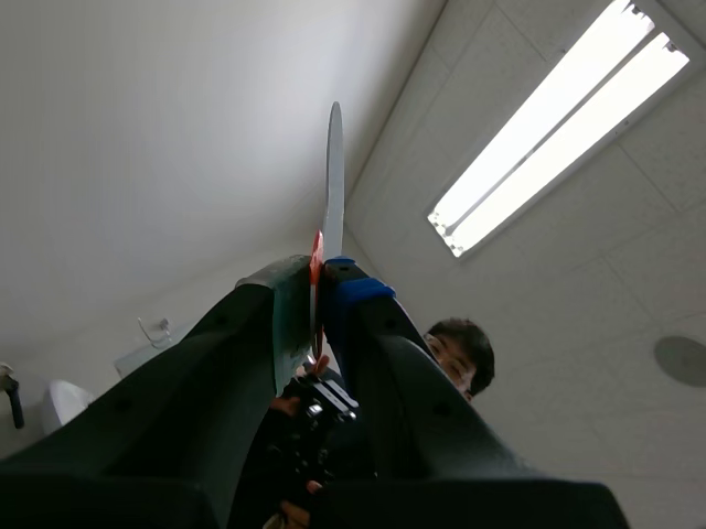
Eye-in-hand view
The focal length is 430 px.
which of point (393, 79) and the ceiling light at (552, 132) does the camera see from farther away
point (393, 79)
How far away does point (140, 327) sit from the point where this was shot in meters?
about 2.18 metres
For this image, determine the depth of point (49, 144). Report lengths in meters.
about 1.12 metres
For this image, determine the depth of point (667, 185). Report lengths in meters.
about 1.14 metres
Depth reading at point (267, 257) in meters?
about 2.48 metres
